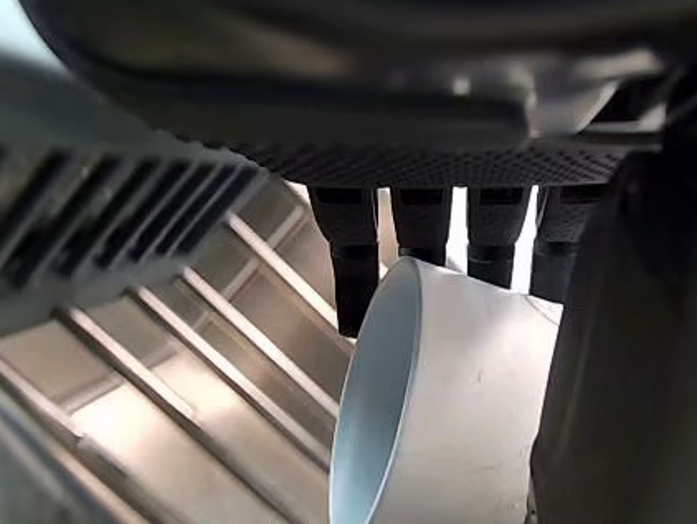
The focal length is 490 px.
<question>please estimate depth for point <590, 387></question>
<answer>I'd say 5.6 centimeters.</answer>
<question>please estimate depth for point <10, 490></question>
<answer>I'd say 10.4 centimeters.</answer>
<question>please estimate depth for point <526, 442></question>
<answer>I'd say 9.2 centimeters.</answer>
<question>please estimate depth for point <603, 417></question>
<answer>I'd say 5.4 centimeters.</answer>
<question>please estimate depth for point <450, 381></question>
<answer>I'd say 9.4 centimeters.</answer>
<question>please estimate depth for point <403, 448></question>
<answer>I'd say 9.2 centimeters.</answer>
